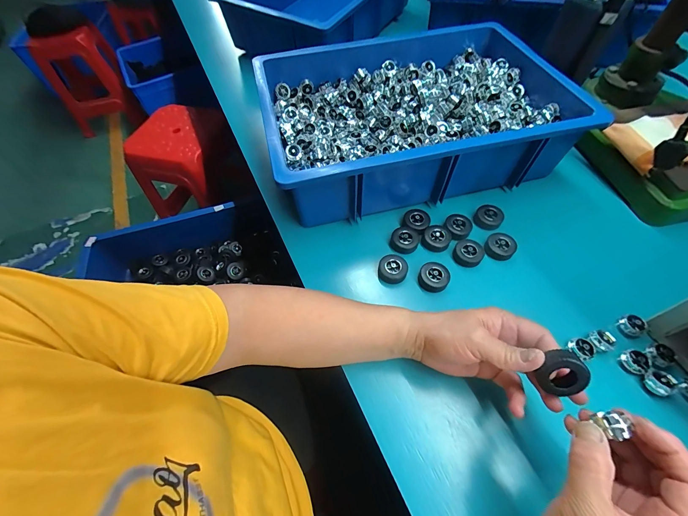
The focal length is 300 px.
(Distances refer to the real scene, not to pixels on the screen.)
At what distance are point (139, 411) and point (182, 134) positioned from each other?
1170 millimetres

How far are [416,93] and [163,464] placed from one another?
0.599 metres

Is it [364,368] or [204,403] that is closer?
[204,403]

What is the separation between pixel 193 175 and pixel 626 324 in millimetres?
1178

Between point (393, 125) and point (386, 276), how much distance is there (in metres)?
0.289

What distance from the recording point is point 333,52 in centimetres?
55.2

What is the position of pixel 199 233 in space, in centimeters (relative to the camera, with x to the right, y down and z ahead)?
(-34.4, -5.8, 72.5)

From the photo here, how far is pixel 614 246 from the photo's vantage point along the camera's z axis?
18.84 inches

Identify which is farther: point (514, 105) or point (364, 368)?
point (514, 105)

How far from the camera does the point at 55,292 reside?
0.668ft

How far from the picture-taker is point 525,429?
31.3cm

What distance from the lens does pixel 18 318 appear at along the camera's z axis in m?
0.178

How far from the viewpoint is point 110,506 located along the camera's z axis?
0.174m

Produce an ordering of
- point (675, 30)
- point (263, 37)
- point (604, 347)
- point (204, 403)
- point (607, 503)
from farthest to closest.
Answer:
point (263, 37) > point (675, 30) > point (604, 347) > point (204, 403) > point (607, 503)

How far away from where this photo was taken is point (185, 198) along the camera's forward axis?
4.452 ft

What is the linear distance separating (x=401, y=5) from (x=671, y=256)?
0.866 meters

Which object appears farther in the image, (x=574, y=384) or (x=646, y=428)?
(x=574, y=384)

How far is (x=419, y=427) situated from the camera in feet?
0.988

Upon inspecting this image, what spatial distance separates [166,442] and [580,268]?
0.583 m

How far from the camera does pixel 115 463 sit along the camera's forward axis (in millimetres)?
188

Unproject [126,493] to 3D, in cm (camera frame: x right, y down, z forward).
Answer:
(-13.1, 14.1, 18.2)

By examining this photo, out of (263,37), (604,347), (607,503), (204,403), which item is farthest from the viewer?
(263,37)

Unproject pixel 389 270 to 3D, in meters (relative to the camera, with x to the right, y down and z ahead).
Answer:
(0.060, 0.016, 0.397)
